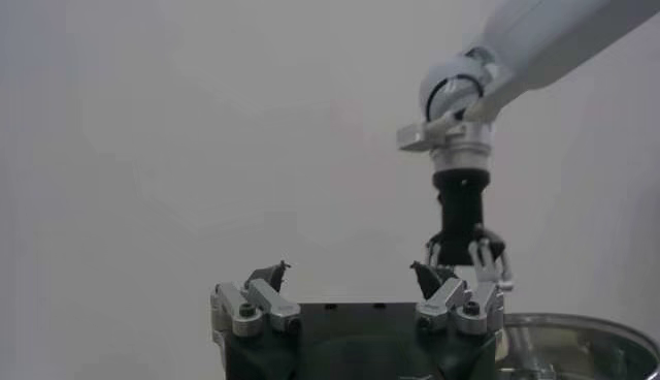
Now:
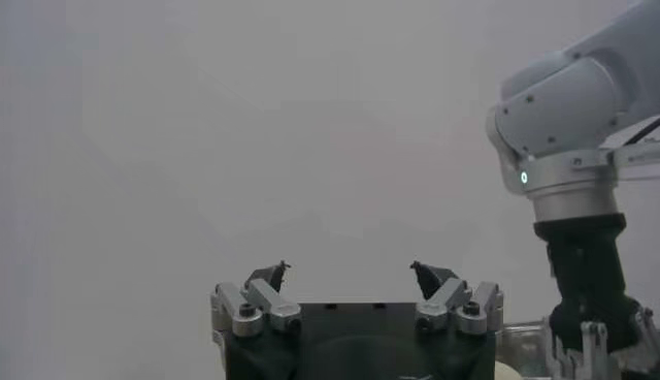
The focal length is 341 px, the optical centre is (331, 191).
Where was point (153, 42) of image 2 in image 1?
[121, 32]
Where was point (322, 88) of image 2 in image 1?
[296, 84]
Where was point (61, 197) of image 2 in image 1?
[19, 191]
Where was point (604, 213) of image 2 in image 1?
moved
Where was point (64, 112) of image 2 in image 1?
[23, 101]
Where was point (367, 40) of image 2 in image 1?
[342, 38]
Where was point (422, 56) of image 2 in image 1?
[396, 56]
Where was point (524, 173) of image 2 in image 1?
moved
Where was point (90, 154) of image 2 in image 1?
[52, 146]
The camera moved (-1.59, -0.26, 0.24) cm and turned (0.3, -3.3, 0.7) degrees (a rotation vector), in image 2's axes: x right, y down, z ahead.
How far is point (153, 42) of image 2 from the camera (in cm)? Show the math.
In image 1: (121, 32)
Lens distortion: small
With the camera's turn undone = (121, 32) rotated by (-0.3, 3.3, -0.7) degrees = (146, 42)
Shift in x = 146 - 153 = -7 px, too small to triangulate
Depth by eye ≈ 65.8 cm
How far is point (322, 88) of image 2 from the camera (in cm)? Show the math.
In image 1: (296, 84)
Lens distortion: small
With the camera's turn undone = (296, 84) rotated by (-0.3, 3.3, -0.7) degrees = (315, 87)
Shift in x = 315 - 322 = -7 px, too small to triangulate
Depth by eye ≈ 69.0 cm
